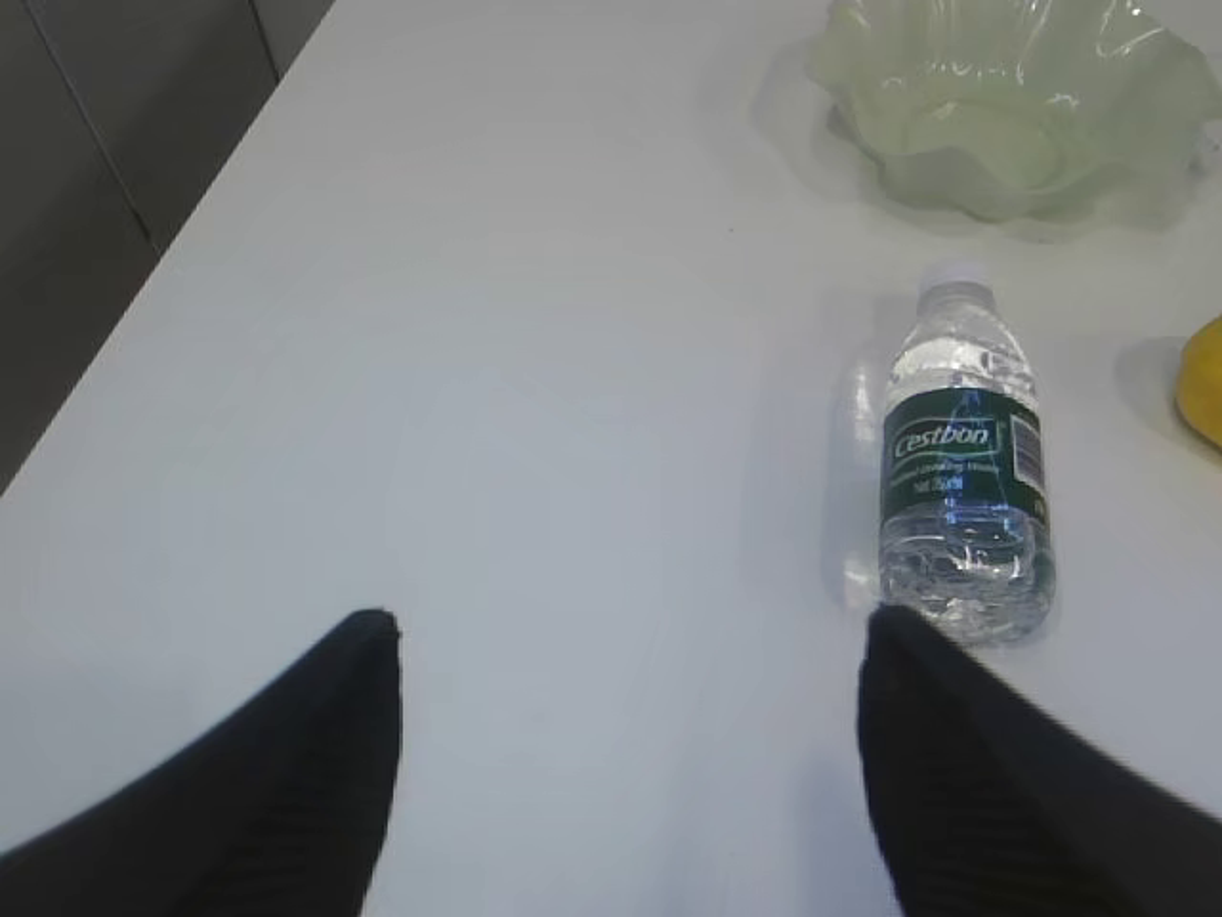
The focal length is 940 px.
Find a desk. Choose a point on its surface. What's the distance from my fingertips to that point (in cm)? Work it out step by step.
Where the fingertips would meet: at (628, 675), depth ≈ 12.0 cm
Desk: at (518, 383), depth ≈ 44.4 cm
Ahead = object depth - fingertip depth = 44.4 - 12.0 = 32.4 cm
Right of the fingertips ≈ -4.6 cm
Down from the fingertips ≈ -5.3 cm
Total distance = sqrt(ahead^2 + right^2 + down^2) = sqrt(32.4^2 + (-4.6)^2 + (-5.3)^2) = 33.2 cm
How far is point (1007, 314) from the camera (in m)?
0.47
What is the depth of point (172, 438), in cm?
42.2
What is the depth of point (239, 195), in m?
0.53
